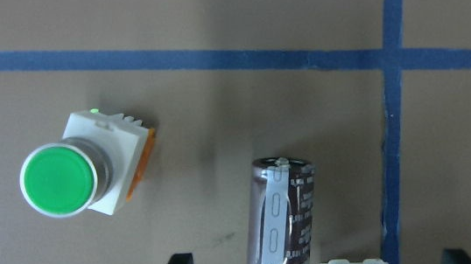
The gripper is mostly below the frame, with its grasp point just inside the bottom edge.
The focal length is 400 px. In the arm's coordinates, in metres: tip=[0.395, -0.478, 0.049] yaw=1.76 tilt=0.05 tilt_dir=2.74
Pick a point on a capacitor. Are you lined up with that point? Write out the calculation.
Capacitor: pixel (283, 180)
Going straight down, the gripper lands at: (308, 239)
Offset right in the image ≈ -0.011 m
Offset up in the image ≈ 0.029 m
Image right, in the arm's axes = (cos(yaw), sin(yaw)) = (cos(1.76), sin(1.76)) = (-0.188, 0.982)
Image up, in the arm's axes = (-sin(yaw), cos(yaw)) = (-0.982, -0.188)
Move = offset right × image right + offset up × image up = -0.011 × (-0.188, 0.982) + 0.029 × (-0.982, -0.188) = (-0.026, -0.016) m
Goal = tip + move = (0.395, -0.478) + (-0.026, -0.016) = (0.369, -0.494) m
Length of the move = √((-0.026)² + (-0.016)²) = 0.031 m
Lined up (within 0.02 m)? 0.031 ≥ 0.02, so no
